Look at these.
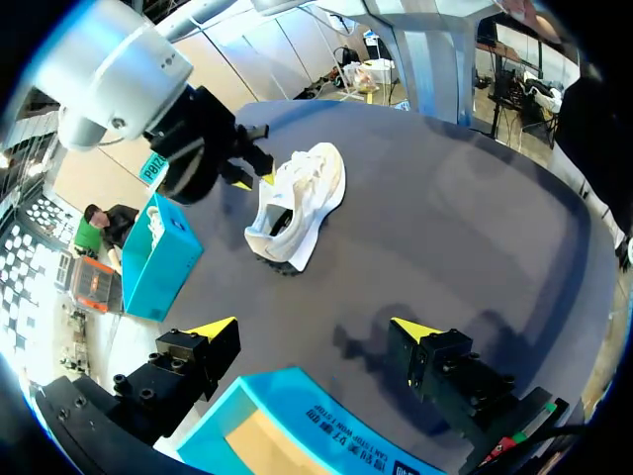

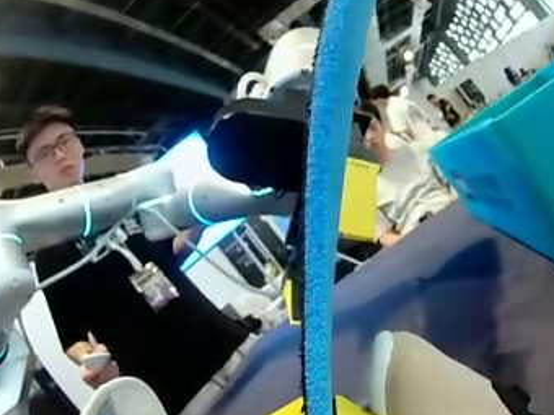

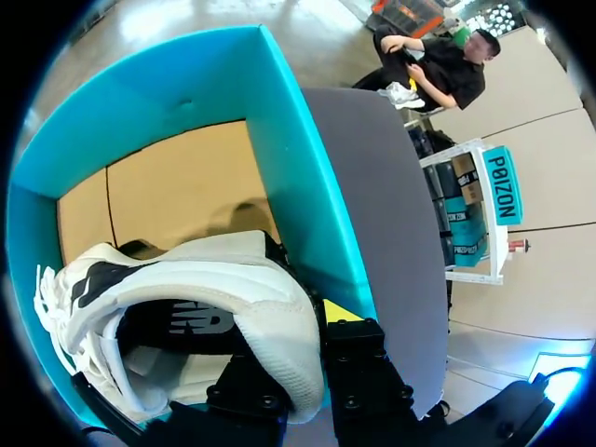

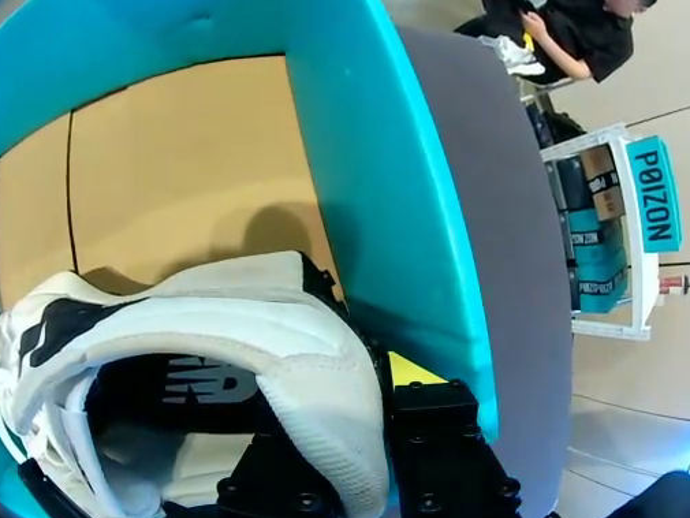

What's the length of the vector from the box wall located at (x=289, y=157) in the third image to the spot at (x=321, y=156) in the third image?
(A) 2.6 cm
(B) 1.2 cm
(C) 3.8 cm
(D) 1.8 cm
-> (C) 3.8 cm
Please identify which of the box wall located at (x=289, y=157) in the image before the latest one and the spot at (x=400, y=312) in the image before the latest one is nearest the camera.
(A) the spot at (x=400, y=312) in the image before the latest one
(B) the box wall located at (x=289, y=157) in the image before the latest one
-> (B) the box wall located at (x=289, y=157) in the image before the latest one
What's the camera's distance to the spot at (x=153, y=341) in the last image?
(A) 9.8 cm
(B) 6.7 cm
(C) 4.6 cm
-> (B) 6.7 cm
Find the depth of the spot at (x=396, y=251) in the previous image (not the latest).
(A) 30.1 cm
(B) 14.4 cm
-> (A) 30.1 cm
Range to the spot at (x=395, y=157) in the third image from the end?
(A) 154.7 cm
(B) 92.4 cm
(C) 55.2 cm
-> (A) 154.7 cm
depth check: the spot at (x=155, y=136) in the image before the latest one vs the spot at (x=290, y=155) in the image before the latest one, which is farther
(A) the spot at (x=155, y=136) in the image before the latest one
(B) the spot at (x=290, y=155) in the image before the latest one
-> (A) the spot at (x=155, y=136) in the image before the latest one
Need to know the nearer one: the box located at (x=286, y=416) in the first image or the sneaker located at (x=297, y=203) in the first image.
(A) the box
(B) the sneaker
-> (A) the box
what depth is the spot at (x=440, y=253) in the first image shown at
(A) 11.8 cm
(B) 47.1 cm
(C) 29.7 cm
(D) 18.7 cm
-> (C) 29.7 cm
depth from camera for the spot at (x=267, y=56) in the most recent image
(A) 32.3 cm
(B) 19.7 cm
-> (B) 19.7 cm
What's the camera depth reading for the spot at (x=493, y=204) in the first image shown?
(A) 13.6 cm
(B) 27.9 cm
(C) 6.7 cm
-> (B) 27.9 cm
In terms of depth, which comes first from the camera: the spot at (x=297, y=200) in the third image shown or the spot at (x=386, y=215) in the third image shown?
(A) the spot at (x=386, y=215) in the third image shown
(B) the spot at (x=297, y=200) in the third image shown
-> (B) the spot at (x=297, y=200) in the third image shown
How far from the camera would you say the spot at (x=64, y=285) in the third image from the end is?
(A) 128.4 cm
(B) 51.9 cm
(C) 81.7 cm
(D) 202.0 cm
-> (C) 81.7 cm
